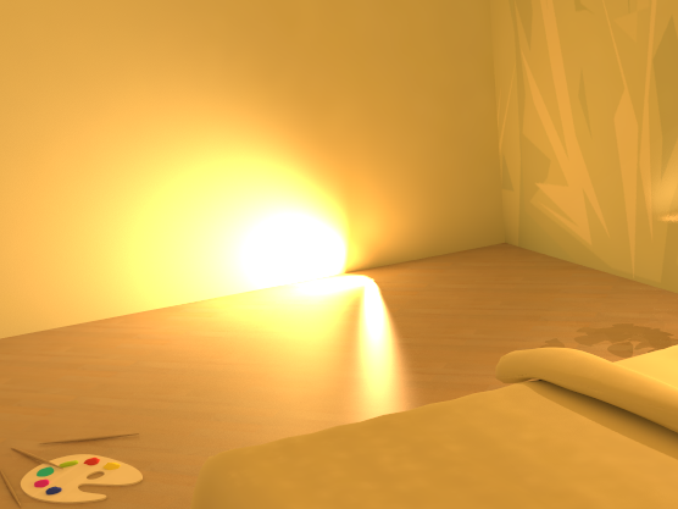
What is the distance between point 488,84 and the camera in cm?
535

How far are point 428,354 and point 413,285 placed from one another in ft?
3.31

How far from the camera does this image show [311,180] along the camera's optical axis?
508 cm

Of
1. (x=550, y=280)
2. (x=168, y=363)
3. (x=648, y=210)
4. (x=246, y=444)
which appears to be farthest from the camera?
(x=550, y=280)

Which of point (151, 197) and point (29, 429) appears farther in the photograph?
point (151, 197)

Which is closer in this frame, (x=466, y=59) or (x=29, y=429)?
(x=29, y=429)

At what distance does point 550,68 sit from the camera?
4908 millimetres

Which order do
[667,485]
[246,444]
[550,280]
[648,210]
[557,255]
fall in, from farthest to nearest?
[557,255], [550,280], [648,210], [246,444], [667,485]

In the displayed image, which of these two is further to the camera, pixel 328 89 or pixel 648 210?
pixel 328 89

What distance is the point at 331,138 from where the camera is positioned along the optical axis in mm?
5080

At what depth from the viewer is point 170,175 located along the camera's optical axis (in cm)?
481

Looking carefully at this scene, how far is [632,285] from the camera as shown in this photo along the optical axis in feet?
14.9

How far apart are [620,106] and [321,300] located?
1.49 m

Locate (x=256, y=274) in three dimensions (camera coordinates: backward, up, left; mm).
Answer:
(-5046, -91, 386)

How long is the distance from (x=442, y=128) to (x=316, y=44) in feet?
2.52

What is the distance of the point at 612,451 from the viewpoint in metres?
1.93

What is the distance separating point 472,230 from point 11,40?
2393 mm

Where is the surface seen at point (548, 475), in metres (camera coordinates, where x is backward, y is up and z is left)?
(-1.85, -0.37, -0.35)

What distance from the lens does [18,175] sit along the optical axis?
4.55 m

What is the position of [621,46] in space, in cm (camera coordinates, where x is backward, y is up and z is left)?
(-442, 83, -113)

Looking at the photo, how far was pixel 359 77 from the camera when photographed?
5084 mm

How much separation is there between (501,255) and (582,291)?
0.79 m

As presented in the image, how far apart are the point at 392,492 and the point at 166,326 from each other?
2864 mm
